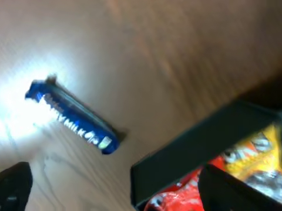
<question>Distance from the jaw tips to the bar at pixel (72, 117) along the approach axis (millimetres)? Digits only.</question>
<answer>153</answer>
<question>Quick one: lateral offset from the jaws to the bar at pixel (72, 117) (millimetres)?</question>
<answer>56 left</answer>
